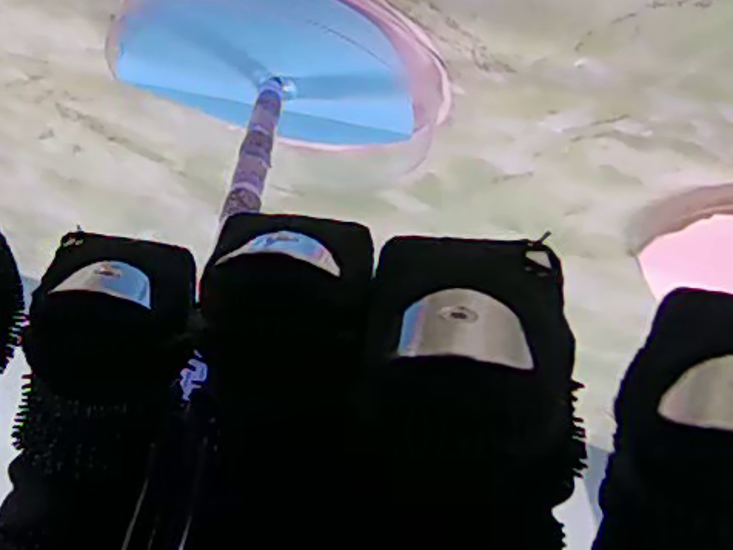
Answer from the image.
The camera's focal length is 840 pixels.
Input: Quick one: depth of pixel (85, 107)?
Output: 26.6 centimetres.
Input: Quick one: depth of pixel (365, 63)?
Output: 20.4 centimetres.
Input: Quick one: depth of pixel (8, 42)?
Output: 24.1 centimetres.
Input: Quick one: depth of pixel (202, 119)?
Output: 25.4 centimetres.
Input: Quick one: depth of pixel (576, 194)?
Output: 24.5 centimetres.
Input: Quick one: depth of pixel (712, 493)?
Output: 7.5 centimetres.
